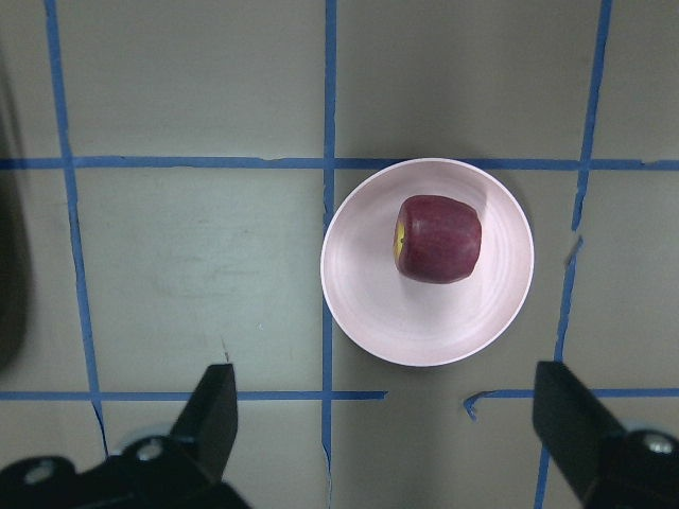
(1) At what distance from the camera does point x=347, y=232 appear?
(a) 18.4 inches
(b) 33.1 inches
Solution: a
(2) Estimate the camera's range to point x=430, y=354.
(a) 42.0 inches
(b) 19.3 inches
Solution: b
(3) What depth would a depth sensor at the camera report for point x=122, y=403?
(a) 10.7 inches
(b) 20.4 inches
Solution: b
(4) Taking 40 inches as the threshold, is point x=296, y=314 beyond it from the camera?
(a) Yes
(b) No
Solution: b
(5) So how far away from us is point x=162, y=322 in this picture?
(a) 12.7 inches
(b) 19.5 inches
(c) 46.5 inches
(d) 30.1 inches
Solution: b
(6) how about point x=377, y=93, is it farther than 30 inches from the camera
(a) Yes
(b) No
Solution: b
